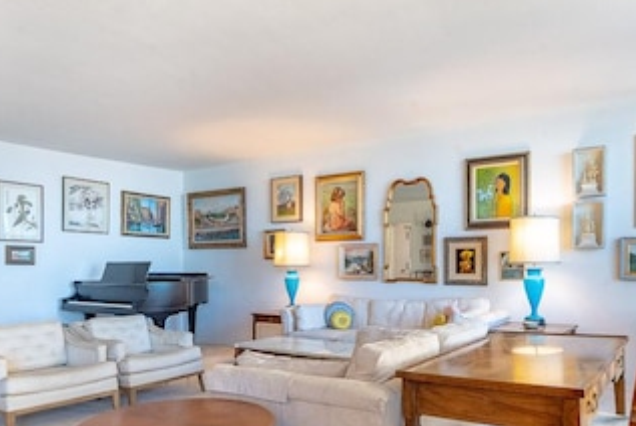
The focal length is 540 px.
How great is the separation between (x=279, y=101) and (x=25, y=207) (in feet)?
12.4

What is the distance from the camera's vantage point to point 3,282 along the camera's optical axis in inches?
252

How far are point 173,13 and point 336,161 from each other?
3578 mm

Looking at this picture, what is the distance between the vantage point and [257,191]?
24.5 feet

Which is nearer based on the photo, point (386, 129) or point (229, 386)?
point (229, 386)

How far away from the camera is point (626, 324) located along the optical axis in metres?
4.74

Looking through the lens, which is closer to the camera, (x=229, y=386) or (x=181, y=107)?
(x=229, y=386)

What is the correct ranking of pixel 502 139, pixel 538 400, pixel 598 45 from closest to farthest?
1. pixel 538 400
2. pixel 598 45
3. pixel 502 139

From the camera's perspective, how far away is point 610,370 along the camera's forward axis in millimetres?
2338

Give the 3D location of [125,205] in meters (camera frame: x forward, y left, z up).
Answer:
(7.70, 2.73, 0.06)

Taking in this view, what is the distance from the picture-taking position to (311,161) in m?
6.93

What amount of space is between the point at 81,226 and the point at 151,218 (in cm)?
104

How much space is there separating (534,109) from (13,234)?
6035 millimetres

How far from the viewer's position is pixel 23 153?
6.74 meters

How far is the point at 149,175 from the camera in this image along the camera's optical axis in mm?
8065

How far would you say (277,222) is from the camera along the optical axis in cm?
718

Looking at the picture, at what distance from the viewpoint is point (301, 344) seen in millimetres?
4880

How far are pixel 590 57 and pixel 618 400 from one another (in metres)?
2.49

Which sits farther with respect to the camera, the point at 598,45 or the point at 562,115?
the point at 562,115

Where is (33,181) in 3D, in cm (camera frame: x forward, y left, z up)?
(680, 354, 35)

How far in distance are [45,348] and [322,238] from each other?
341 cm

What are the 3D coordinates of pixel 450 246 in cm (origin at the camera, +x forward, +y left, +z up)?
(574, -142, -38)

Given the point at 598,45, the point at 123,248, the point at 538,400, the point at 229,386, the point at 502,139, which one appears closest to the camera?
the point at 538,400
